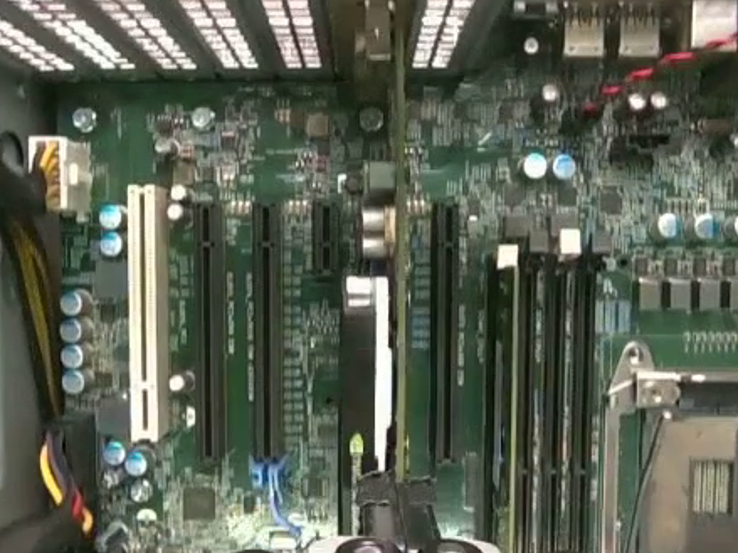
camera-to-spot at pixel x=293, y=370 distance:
23.3 cm.
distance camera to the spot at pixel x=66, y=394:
23.0 cm.
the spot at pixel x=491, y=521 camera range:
23.2 cm.
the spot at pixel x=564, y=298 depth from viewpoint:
22.8 cm.
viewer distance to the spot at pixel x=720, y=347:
23.3 cm.
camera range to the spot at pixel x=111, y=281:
22.7 cm.
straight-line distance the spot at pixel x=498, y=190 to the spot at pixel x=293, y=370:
9.6 cm.
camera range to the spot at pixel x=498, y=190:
23.3 cm.
